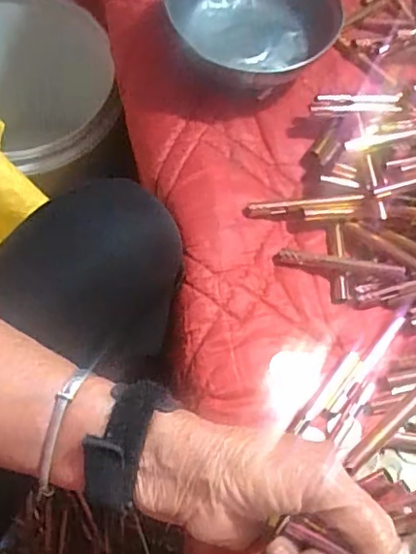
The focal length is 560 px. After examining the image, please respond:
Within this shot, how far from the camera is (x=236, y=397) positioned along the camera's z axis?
36.9 cm

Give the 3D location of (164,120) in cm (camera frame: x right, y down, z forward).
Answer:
(-3.5, -12.8, 46.1)

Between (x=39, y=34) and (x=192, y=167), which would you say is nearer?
(x=192, y=167)

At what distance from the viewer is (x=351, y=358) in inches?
15.25

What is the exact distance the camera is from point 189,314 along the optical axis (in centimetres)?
39.2

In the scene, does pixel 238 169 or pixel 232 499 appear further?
pixel 238 169

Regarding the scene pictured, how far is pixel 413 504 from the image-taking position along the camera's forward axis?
0.843ft

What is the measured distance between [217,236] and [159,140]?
10.4cm

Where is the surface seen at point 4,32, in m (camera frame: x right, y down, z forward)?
(-0.296, -0.355, 0.825)

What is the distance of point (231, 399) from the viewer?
0.368m

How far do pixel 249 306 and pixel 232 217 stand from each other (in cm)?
7.2

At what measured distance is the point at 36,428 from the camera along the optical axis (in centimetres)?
28.5

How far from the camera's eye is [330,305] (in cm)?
40.3

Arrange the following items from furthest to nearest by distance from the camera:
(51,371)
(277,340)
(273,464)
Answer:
(277,340) > (51,371) > (273,464)

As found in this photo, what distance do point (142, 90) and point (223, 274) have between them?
189mm

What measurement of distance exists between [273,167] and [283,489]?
0.269m

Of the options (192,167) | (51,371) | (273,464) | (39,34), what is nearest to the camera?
(273,464)

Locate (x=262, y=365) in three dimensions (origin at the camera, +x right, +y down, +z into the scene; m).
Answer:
(0.037, 0.061, 0.376)

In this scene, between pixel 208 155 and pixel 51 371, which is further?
pixel 208 155

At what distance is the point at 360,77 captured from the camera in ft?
1.618

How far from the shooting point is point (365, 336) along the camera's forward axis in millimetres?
395

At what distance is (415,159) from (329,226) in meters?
0.080

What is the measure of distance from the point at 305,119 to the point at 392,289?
0.158 metres
